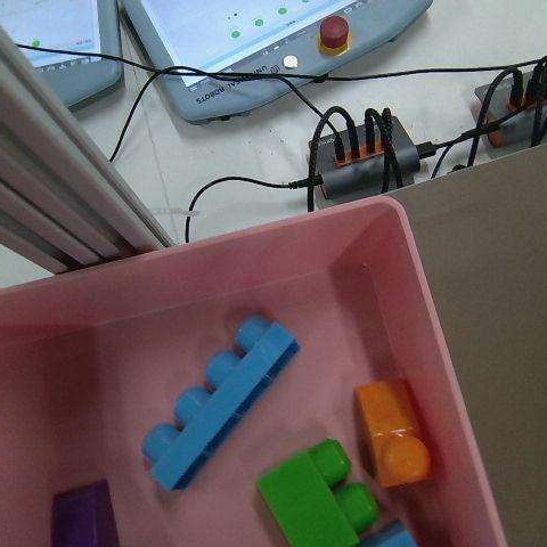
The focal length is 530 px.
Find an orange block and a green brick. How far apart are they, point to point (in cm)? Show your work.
Orange block: pixel (399, 452), depth ≈ 30.7 cm
Green brick: pixel (318, 515), depth ≈ 32.5 cm
Gap in the image plane ≈ 6.4 cm
Depth gap = 32.5 - 30.7 = 1.8 cm
Total distance = √(gap in the image plane² + depth gap²) = √(6.4² + 1.8²) = 6.6 cm
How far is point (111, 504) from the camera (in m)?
0.37
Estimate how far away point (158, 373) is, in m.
0.39
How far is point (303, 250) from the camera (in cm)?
34.9
